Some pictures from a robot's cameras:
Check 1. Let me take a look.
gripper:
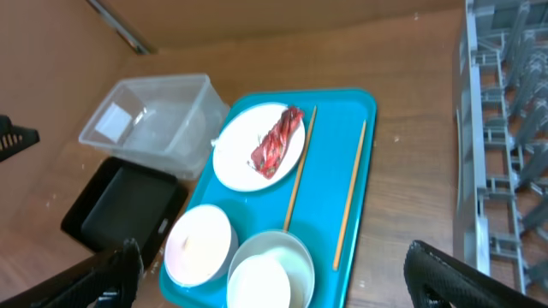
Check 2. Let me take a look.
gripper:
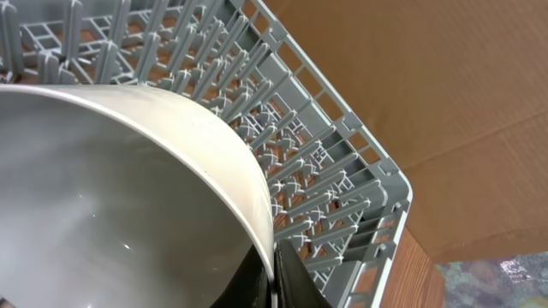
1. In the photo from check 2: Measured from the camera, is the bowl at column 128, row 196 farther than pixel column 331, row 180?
no
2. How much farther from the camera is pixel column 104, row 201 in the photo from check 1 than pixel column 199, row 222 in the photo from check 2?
50.1 centimetres
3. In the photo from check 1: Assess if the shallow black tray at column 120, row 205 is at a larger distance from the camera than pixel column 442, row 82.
yes
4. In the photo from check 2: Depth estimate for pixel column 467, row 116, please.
approximately 39.7 centimetres
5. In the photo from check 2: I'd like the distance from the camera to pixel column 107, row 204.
approximately 13.5 centimetres
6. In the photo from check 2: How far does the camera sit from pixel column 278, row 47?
approximately 43.2 centimetres
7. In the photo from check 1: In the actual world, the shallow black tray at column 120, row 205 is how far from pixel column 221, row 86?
approximately 36.0 centimetres
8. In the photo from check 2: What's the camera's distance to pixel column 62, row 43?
approximately 27.6 centimetres
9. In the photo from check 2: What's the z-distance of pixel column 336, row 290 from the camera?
approximately 32.9 centimetres
